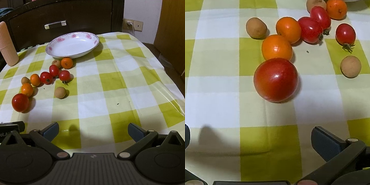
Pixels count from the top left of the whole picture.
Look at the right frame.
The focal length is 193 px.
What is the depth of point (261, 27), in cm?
22.5
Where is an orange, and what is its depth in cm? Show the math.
Location: (277, 48)
Endpoints: (261, 47), (292, 47)
Apparent size = 292 - 261 = 31 px
True size ≈ 3.3 cm
Depth = focal length × true size / apparent size = 193 × 3.3 / 31 = 20.5 cm
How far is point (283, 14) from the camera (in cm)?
26.4
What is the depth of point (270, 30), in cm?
24.7
